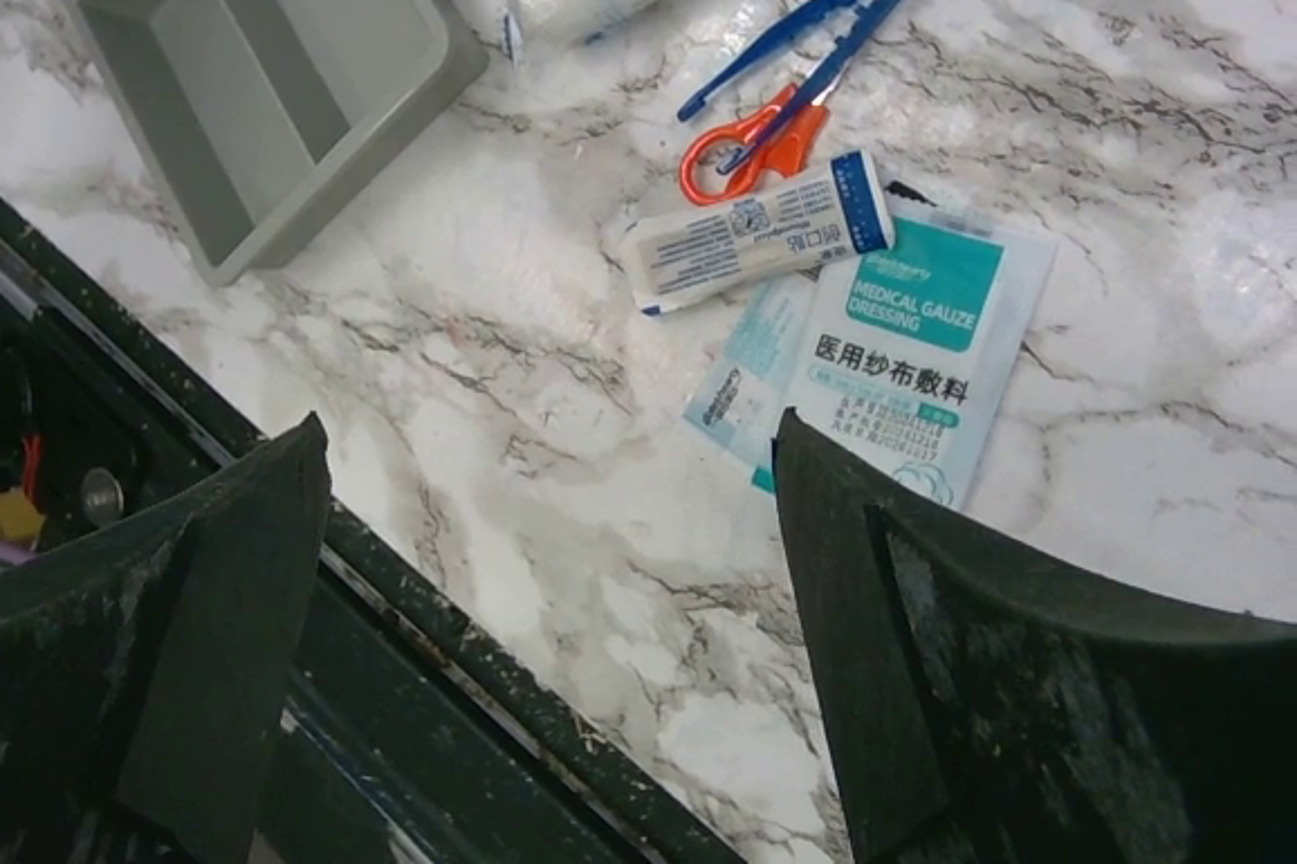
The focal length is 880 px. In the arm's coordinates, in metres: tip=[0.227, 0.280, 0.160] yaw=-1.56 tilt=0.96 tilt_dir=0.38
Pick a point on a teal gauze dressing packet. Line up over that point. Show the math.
Teal gauze dressing packet: at (896, 364)
Spot straight below the gripper: (771, 389)
Error right in the picture: about 0.038 m
Error up in the picture: about 0.008 m
Picture right, in the arm's axes = (cos(yaw), sin(yaw)) = (cos(-1.56), sin(-1.56)) = (0.011, -1.000)
Picture up, in the arm's axes = (-sin(yaw), cos(yaw)) = (1.000, 0.011)
Move = error right * picture right + error up * picture up = 0.038 * (0.011, -1.000) + 0.008 * (1.000, 0.011) = (0.008, -0.038) m
New position = tip + move = (0.227, 0.280) + (0.008, -0.038) = (0.235, 0.242) m
Distance to move = sqrt(0.008^2 + (-0.038)^2) = 0.039 m
Lined up to begin with (within 0.02 m)? 0.039 >= 0.02, so no
